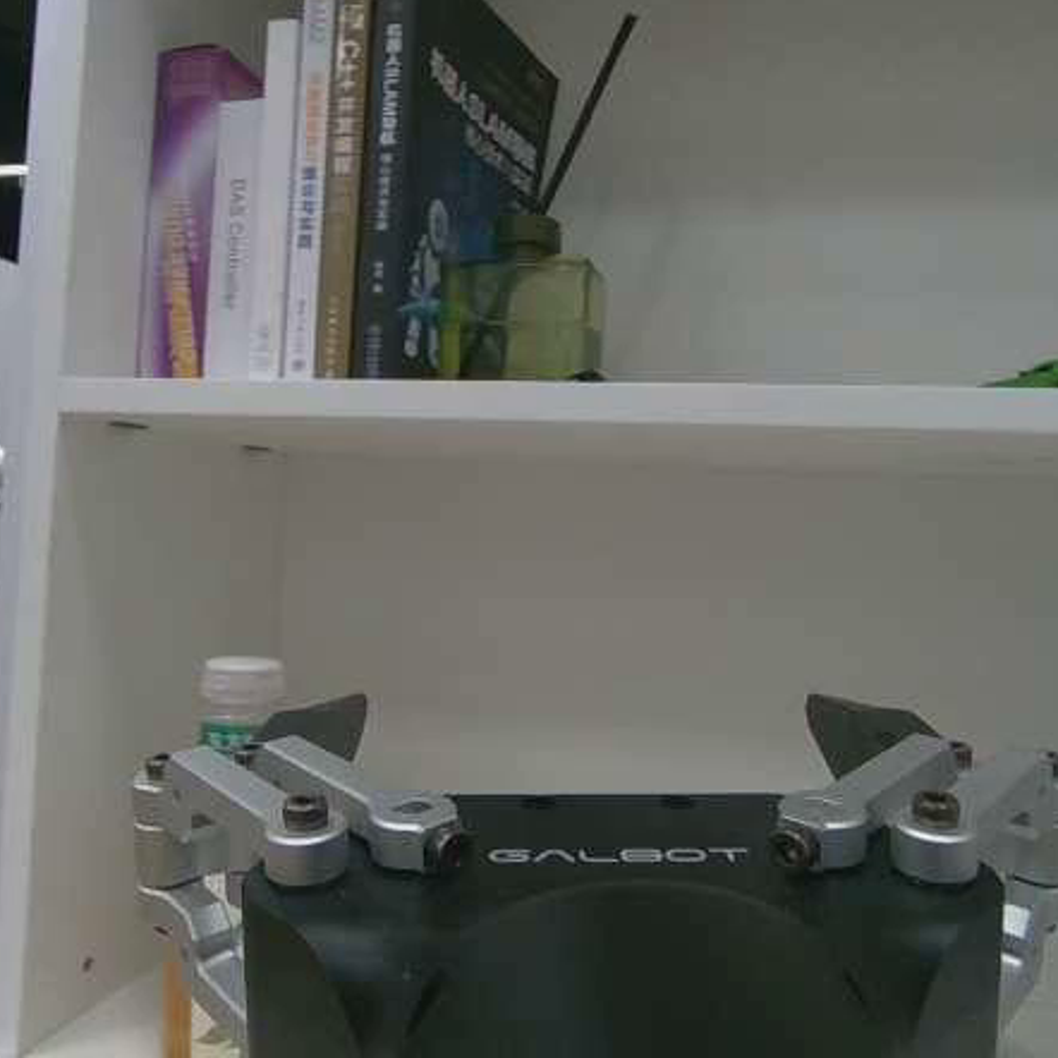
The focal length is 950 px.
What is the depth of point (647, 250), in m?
0.66
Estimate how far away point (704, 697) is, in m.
0.63
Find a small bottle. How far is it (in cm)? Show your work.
Location: (523, 317)
Opposite edges: (446, 296), (604, 296)
Size in pixels = 604 - 446 = 158 px
Physical size ≈ 9.2 cm
Depth = focal length * physical size / size in pixels = 950 * 9.2 / 158 = 55.3 cm
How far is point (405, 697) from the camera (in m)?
0.68
